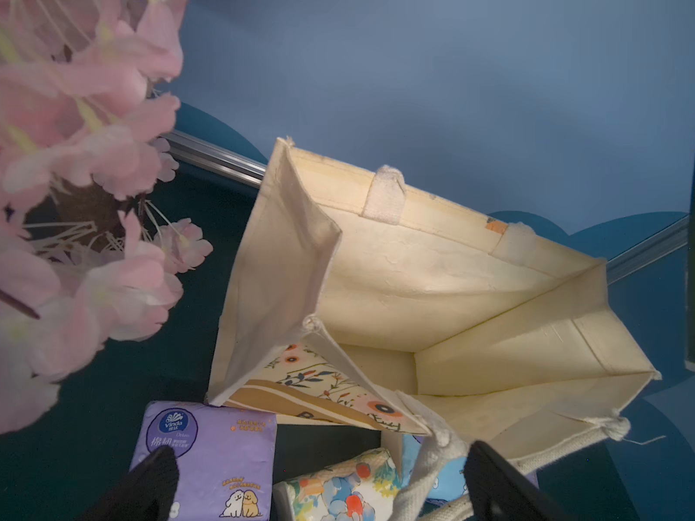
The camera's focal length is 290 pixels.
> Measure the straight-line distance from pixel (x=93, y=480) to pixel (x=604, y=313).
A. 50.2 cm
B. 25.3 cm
A
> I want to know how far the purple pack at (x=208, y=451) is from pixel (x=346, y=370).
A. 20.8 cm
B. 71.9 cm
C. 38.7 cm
A
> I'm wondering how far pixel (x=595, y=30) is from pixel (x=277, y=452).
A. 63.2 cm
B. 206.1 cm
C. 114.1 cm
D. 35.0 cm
A
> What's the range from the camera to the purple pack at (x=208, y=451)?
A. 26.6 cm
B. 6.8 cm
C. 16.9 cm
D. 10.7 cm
A
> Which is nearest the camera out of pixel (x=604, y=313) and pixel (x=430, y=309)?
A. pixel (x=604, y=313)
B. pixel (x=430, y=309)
A
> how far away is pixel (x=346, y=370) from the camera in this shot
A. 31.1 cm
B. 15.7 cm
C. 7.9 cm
B
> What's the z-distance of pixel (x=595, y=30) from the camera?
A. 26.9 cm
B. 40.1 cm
B
